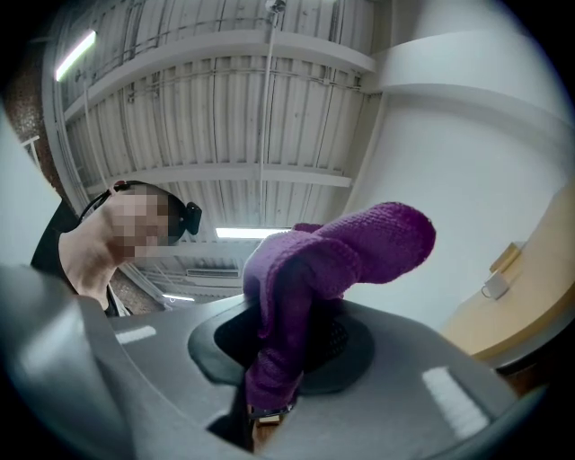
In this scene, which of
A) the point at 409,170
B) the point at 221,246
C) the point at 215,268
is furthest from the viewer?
the point at 215,268

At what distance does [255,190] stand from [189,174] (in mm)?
996

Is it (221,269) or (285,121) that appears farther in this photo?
(221,269)

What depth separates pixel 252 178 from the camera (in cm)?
169.3

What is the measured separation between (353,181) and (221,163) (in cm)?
187.4

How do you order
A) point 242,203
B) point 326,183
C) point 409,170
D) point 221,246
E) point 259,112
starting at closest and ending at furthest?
point 409,170, point 259,112, point 326,183, point 242,203, point 221,246

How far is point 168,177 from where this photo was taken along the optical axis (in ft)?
4.912

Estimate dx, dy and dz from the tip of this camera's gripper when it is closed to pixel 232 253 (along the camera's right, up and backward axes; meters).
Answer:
(-1.161, -0.572, -2.659)

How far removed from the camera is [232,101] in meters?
1.254

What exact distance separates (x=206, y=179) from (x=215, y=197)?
496mm

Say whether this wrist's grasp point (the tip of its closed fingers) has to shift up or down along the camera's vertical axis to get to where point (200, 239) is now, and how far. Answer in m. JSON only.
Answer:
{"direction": "down", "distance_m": 0.268}

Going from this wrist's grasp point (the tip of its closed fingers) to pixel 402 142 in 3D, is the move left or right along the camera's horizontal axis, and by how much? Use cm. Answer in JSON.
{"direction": "right", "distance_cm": 122.6}

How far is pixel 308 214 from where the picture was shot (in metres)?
2.535

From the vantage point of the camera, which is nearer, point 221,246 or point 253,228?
point 253,228

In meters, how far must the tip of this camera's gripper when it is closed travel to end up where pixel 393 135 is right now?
1.906

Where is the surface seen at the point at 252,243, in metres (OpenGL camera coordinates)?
(-0.742, -0.422, -2.902)

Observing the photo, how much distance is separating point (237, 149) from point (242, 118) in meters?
0.416

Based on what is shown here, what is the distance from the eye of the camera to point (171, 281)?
10.593ft

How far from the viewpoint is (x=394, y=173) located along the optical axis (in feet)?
4.047

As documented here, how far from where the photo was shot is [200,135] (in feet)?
4.723

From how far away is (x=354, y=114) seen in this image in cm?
146.6

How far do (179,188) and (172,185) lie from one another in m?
0.136

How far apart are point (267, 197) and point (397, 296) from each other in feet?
7.422

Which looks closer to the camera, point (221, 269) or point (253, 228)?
point (253, 228)

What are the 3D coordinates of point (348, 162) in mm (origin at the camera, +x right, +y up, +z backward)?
(924, 945, -1866)

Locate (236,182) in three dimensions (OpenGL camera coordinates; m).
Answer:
(-0.769, 0.638, -1.973)

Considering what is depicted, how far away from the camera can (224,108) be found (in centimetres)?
128.6
